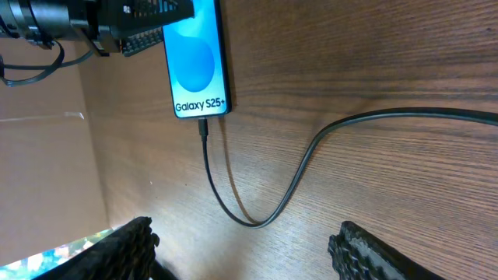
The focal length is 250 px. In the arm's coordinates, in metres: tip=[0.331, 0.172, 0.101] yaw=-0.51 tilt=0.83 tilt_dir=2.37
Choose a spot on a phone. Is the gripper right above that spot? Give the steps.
Phone: pixel (194, 47)
Going straight down, the gripper lands at: (368, 164)
Offset right in the image ≈ -0.187 m
Offset up in the image ≈ 0.089 m
Image right, in the arm's axes = (cos(yaw), sin(yaw)) = (cos(-0.51), sin(-0.51)) = (0.873, -0.488)
Image up, in the arm's axes = (-sin(yaw), cos(yaw)) = (0.488, 0.873)
Move = offset right · image right + offset up · image up = -0.187 · (0.873, -0.488) + 0.089 · (0.488, 0.873) = (-0.120, 0.169) m
Goal = tip + move = (0.331, 0.172) + (-0.120, 0.169) = (0.211, 0.341) m
Distance to move = √((-0.120)² + 0.169²) = 0.207 m
Lined up (within 0.02 m)? 0.207 ≥ 0.02, so no
